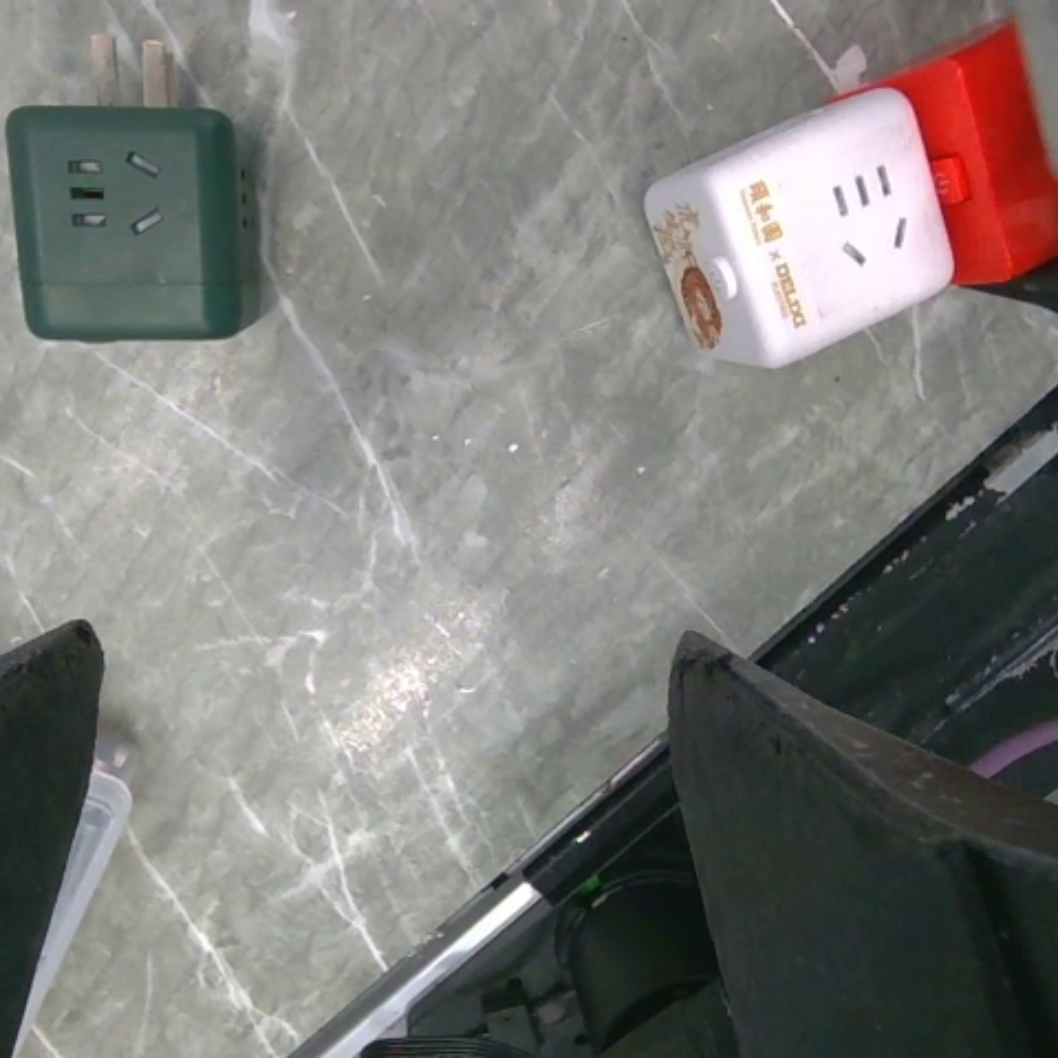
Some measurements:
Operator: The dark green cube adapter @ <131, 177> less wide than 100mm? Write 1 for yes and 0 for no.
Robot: 1
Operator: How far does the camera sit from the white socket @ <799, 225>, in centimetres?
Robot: 24.4
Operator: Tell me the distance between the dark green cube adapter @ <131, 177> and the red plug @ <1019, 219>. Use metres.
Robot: 0.225
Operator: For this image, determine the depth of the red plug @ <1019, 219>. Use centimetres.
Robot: 23.9
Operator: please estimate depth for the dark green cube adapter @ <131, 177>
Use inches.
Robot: 9.3
